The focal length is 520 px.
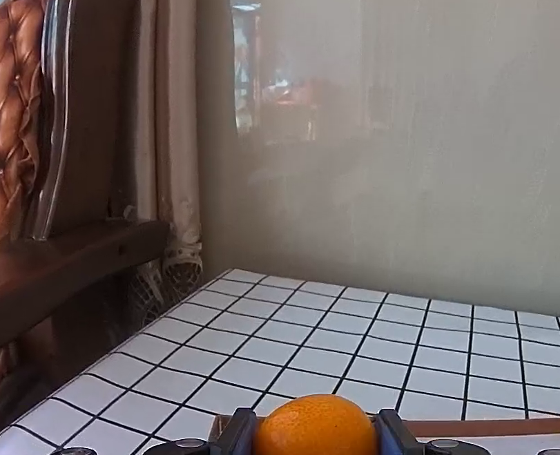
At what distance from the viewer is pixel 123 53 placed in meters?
0.56

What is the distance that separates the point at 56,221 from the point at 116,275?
0.10 m

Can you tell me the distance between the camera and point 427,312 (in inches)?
19.61

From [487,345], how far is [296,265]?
10.54 inches

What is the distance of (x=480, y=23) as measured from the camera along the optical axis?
0.50m

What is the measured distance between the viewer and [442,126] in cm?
53.4

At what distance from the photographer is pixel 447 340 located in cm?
43.8

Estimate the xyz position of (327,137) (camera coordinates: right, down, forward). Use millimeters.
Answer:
(53, -104, 586)

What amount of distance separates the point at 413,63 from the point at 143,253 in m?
0.36

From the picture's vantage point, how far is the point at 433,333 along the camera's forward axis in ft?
1.49

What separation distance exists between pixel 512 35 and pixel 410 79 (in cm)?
12.3

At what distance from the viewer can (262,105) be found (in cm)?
60.7

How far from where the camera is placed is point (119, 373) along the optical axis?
37.6cm

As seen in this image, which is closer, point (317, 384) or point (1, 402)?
point (317, 384)

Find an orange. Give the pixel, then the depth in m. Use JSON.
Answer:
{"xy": [315, 451], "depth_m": 0.119}

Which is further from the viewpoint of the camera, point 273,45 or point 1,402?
point 273,45

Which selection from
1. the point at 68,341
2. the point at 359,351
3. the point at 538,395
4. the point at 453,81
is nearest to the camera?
the point at 538,395

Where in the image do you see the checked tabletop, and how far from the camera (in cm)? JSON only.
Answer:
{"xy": [317, 331], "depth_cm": 45.9}

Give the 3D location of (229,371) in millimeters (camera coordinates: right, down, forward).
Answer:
(-40, 110, 387)
